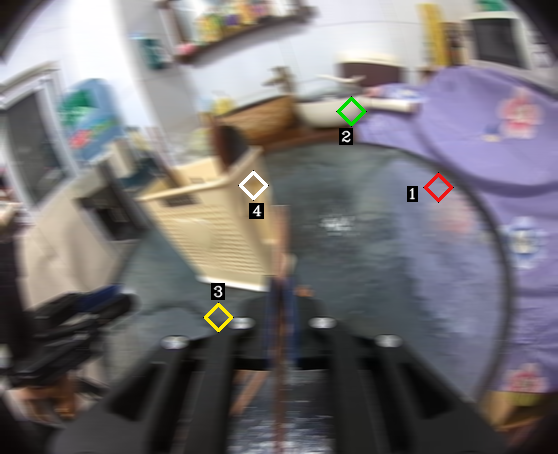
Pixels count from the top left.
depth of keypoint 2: 62.1 centimetres
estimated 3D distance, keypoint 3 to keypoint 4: 17.0 centimetres
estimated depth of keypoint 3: 24.7 centimetres
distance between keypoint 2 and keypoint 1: 45.0 centimetres
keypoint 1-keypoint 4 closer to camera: keypoint 4
